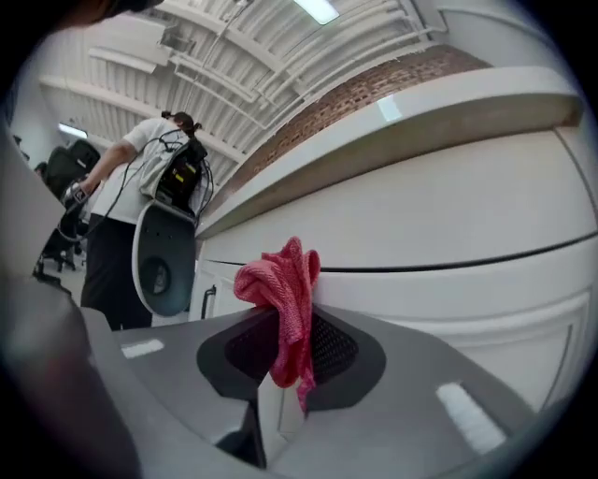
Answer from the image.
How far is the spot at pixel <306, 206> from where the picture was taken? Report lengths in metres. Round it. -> 0.19 m
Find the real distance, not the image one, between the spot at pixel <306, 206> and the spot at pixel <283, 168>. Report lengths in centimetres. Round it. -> 6 cm
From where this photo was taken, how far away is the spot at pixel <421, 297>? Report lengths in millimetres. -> 76 mm
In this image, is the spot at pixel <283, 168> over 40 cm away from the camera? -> no
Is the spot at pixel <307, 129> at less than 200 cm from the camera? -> yes
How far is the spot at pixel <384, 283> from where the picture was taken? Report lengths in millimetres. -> 98 mm
